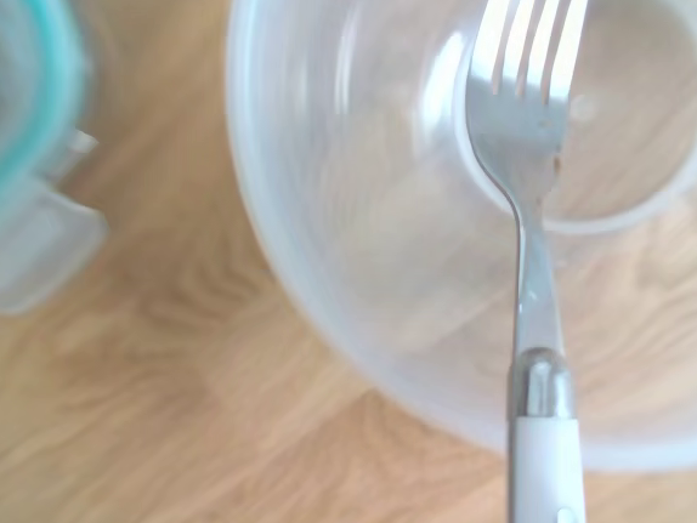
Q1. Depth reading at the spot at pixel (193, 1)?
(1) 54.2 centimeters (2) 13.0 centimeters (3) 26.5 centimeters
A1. (3)

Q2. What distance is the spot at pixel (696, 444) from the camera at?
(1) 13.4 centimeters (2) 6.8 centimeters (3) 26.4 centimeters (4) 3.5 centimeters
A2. (3)

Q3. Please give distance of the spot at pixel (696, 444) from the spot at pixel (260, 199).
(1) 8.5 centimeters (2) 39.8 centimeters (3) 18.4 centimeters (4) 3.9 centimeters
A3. (3)

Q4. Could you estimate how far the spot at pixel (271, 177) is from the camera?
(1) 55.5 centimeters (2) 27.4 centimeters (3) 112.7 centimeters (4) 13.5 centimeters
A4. (2)

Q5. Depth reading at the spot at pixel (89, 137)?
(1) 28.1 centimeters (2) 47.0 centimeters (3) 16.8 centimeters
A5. (1)

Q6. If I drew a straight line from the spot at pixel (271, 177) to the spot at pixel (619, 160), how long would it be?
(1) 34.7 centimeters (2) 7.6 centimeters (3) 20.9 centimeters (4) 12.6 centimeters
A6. (4)

